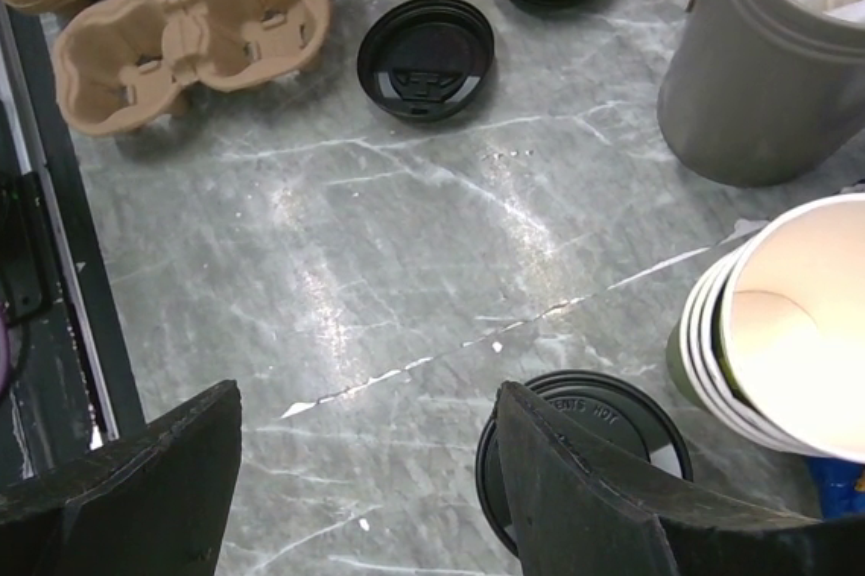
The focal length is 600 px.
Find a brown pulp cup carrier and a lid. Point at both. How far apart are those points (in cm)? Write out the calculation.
Brown pulp cup carrier: at (248, 23), depth ≈ 44.7 cm
Lid: at (427, 53), depth ≈ 40.7 cm
Gap across the image ≈ 13.9 cm
Depth gap = 44.7 − 40.7 = 4.0 cm
Distance = √(gap across the image² + depth gap²) = √(13.9² + 4.0²) = 14.5 cm
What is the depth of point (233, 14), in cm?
43.9
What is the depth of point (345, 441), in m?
0.395
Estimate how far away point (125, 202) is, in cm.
46.3
